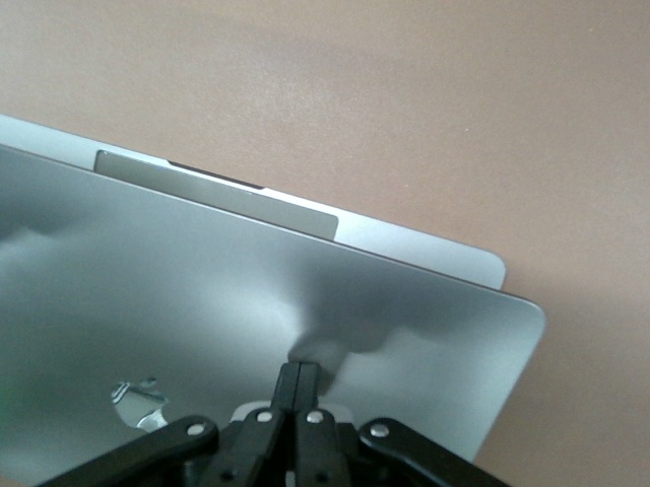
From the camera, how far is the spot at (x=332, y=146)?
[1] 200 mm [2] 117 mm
[1]
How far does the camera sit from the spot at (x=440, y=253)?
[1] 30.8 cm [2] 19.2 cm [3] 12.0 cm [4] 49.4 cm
[2]
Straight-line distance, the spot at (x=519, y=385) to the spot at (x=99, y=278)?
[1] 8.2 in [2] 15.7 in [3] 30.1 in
[1]
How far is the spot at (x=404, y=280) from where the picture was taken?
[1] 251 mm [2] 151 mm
[2]
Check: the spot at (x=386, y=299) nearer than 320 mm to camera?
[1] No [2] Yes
[2]
